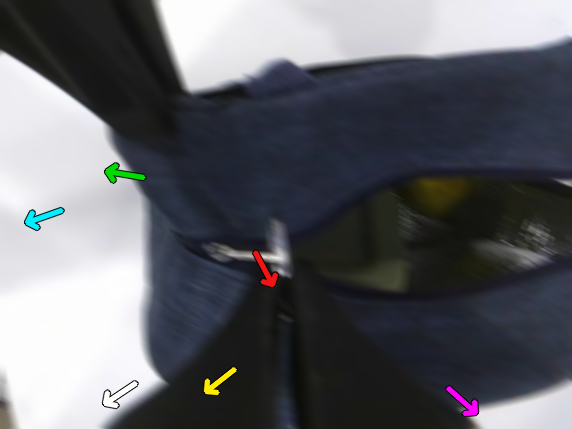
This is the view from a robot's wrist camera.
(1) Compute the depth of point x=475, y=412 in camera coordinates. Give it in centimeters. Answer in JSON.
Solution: {"value_cm": 37.6}
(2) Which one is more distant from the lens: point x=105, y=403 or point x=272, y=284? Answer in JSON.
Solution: {"value": "point x=105, y=403"}
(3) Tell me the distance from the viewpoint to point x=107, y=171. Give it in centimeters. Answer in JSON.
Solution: {"value_cm": 34.8}
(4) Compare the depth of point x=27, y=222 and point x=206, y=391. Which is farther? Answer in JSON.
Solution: {"value": "point x=27, y=222"}
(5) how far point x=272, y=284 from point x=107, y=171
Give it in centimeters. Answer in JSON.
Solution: {"value_cm": 28.6}
